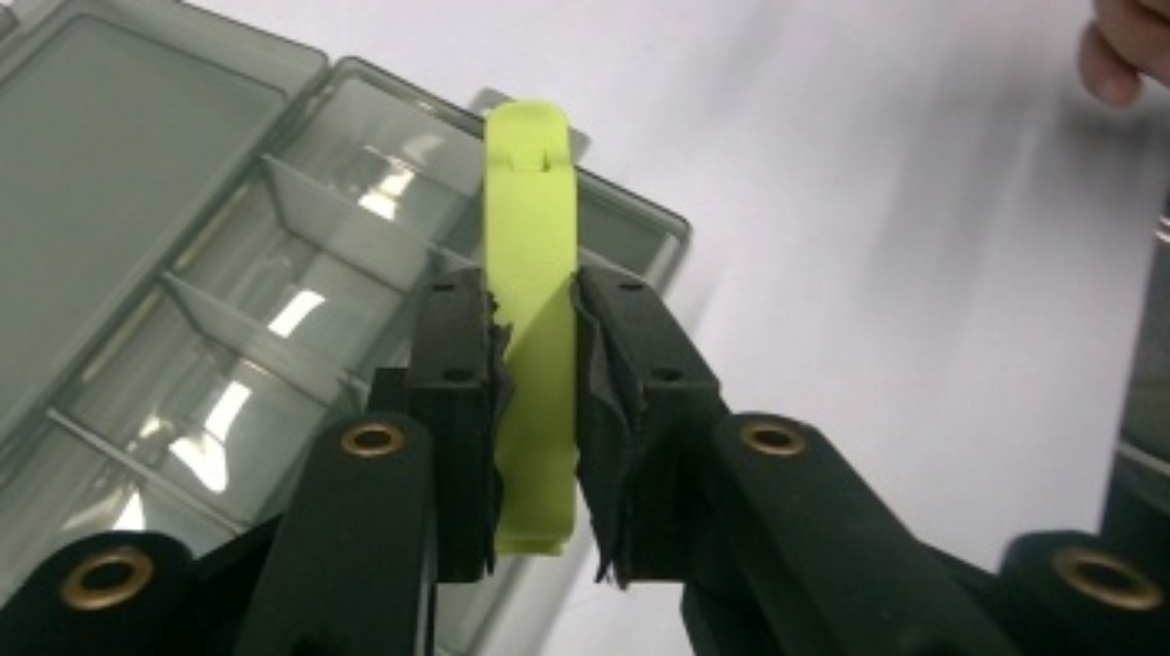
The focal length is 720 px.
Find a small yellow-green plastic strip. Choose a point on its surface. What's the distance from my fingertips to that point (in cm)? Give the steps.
Where the fingertips would meet: at (512, 326), depth ~ 10.8 cm
Small yellow-green plastic strip: at (531, 187), depth ~ 9.8 cm
Ahead = object depth - fingertip depth = 9.8 - 10.8 = -1.0 cm
Right of the fingertips ~ 0.2 cm
Down from the fingertips ~ -1.9 cm
Distance = sqrt(ahead**2 + right**2 + down**2) = sqrt((-1.0)**2 + 0.2**2 + (-1.9)**2) = 2.2 cm
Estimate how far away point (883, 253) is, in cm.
27.8
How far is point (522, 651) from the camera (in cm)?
21.4
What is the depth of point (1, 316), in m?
0.237
